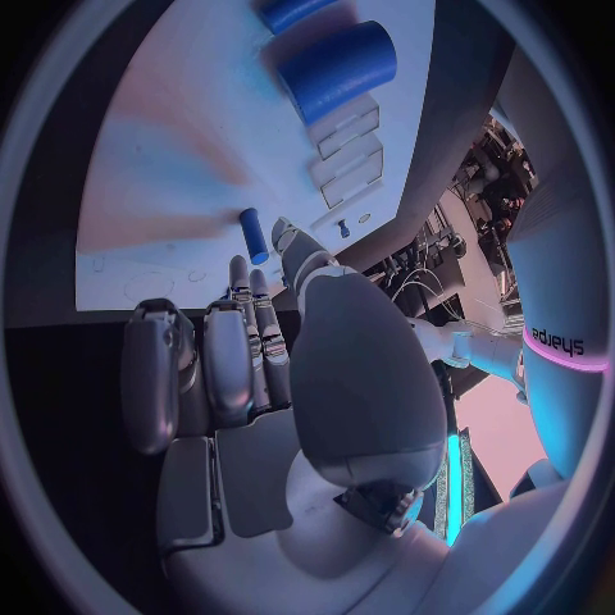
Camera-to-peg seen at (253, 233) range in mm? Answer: 132
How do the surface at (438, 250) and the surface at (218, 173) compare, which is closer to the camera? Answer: surface at (218, 173)
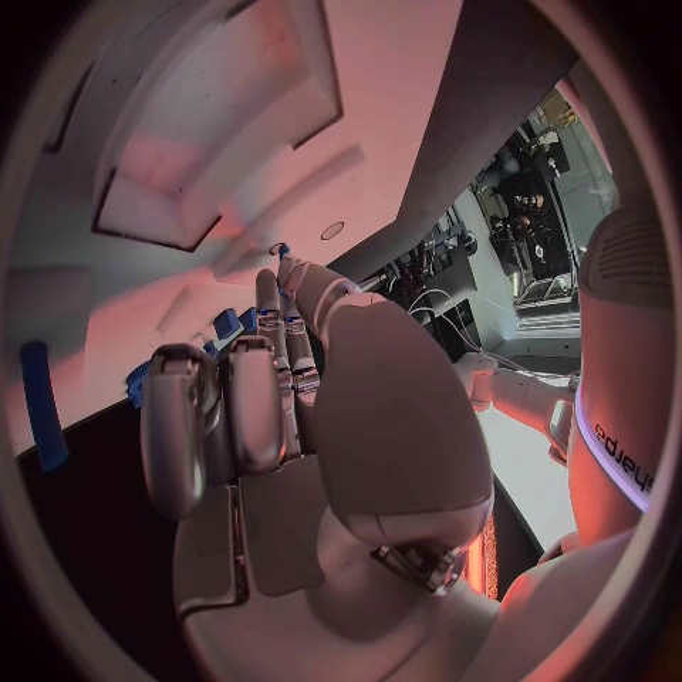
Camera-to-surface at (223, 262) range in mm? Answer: 104
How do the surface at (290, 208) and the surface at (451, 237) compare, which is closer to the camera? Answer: surface at (290, 208)
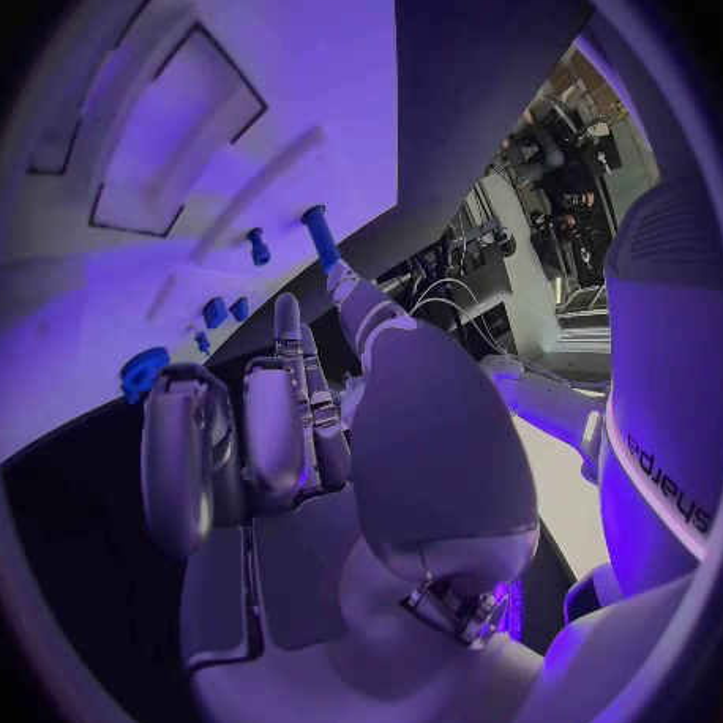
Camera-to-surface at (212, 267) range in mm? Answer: 134
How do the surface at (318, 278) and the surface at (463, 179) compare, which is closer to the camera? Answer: surface at (463, 179)
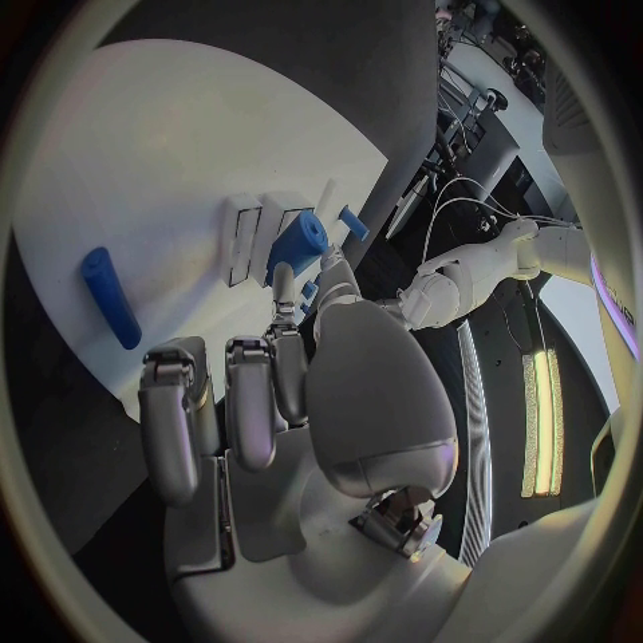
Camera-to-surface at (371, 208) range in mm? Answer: 357
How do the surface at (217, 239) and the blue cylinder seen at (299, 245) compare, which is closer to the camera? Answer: surface at (217, 239)
